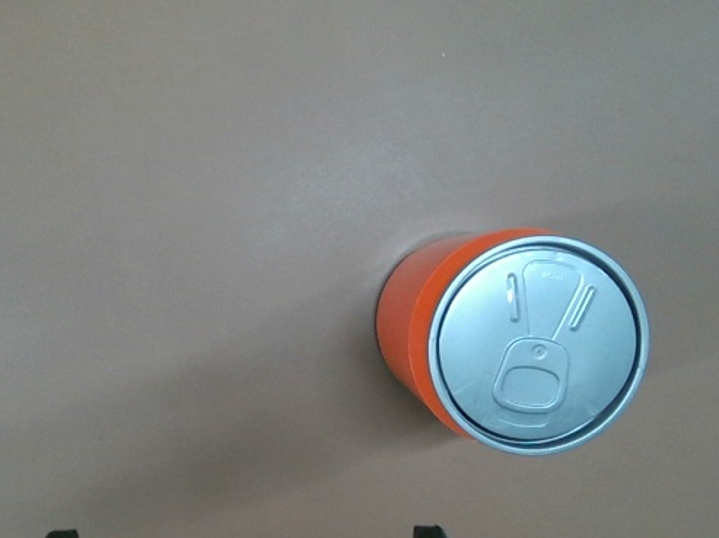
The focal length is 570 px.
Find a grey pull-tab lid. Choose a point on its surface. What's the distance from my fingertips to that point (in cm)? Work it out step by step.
Where the fingertips would meet: pixel (247, 535), depth ~ 16.4 cm
Grey pull-tab lid: pixel (538, 328), depth ~ 41.6 cm
Forward = object depth - fingertip depth = 41.6 - 16.4 = 25.2 cm
Right of the fingertips ~ 19.9 cm
Down from the fingertips ~ -6.1 cm
Total distance = sqrt(forward**2 + right**2 + down**2) = sqrt(25.2**2 + 19.9**2 + (-6.1)**2) = 32.7 cm
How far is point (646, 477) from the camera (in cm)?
64.4
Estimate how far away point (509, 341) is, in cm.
41.9
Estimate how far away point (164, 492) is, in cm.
65.7
